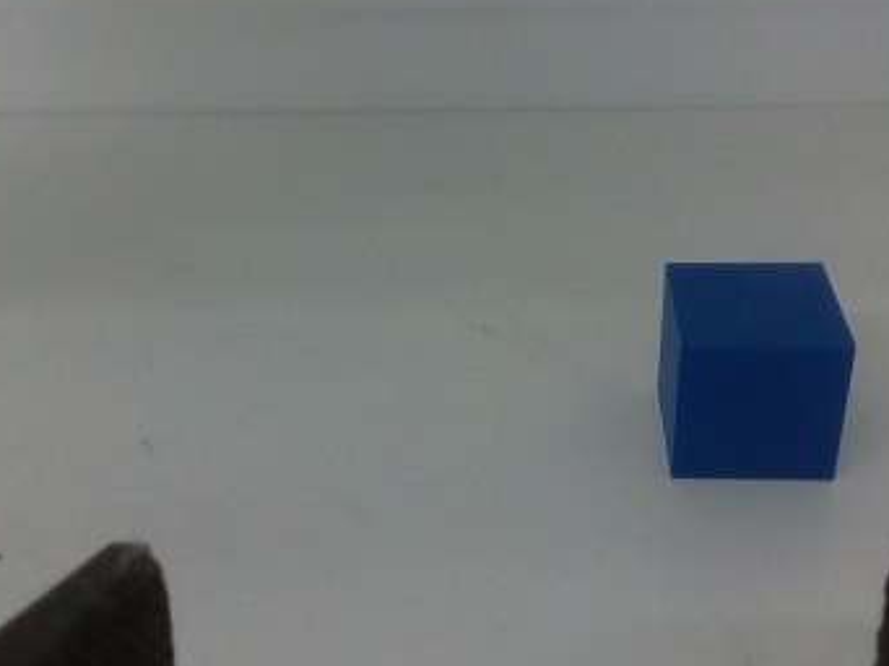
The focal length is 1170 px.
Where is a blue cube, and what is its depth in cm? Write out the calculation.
Location: (757, 336)
Edges: (754, 476), (758, 262)
Size in pixels = sqrt((758 - 754)^2 + (476 - 262)^2) = 214 px
Physical size ≈ 6.9 cm
Depth = focal length * physical size / size in pixels = 1170 * 6.9 / 214 = 37.7 cm
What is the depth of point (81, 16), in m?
0.623
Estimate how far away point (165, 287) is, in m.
0.484
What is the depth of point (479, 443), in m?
0.393
